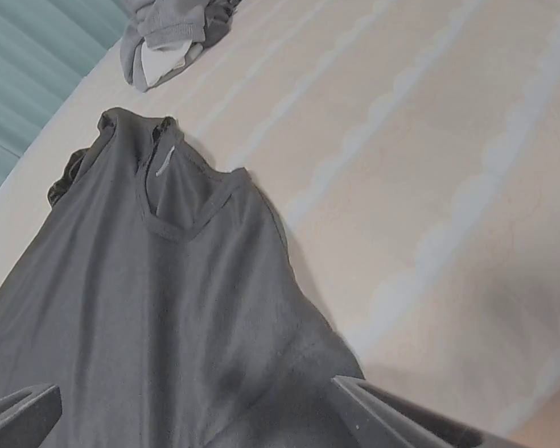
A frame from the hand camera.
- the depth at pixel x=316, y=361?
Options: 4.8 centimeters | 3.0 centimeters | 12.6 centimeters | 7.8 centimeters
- 12.6 centimeters
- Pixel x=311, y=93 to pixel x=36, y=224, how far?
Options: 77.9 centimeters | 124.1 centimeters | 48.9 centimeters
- 48.9 centimeters
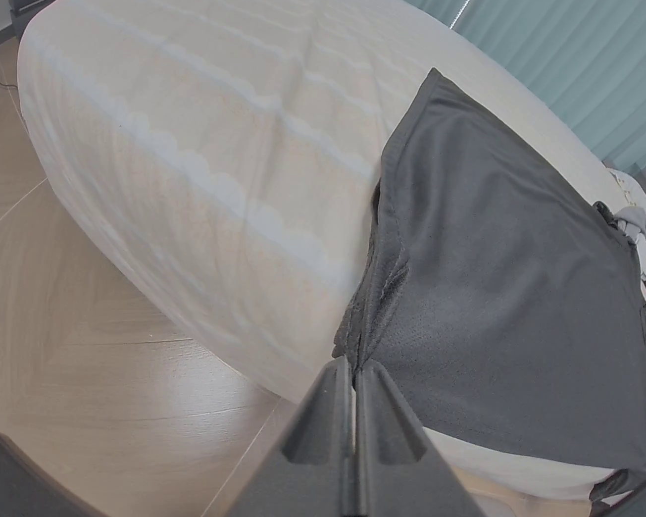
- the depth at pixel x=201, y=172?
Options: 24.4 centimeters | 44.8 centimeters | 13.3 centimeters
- 13.3 centimeters
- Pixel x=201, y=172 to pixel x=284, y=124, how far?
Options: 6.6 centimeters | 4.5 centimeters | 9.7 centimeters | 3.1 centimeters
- 6.6 centimeters
